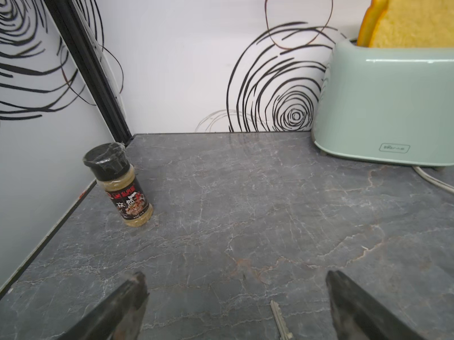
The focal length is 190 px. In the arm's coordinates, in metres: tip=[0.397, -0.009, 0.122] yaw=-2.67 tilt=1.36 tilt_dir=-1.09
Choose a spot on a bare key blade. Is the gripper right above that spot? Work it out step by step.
Bare key blade: at (280, 321)
Where the gripper would land: below the image
Gap right in the image ≈ 0.036 m
Gap up in the image ≈ 0.014 m
Image right, in the arm's axes = (cos(yaw), sin(yaw)) = (cos(-2.67), sin(-2.67)) = (-0.891, -0.454)
Image up, in the arm's axes = (-sin(yaw), cos(yaw)) = (0.454, -0.891)
Move = gap right × image right + gap up × image up = 0.036 × (-0.891, -0.454) + 0.014 × (0.454, -0.891) = (-0.026, -0.029) m
Target = tip + move = (0.397, -0.009) + (-0.026, -0.029) = (0.371, -0.038) m
Distance to move = √((-0.026)² + (-0.029)²) = 0.039 m
Lined up (within 0.02 m)? 0.039 ≥ 0.02, so no
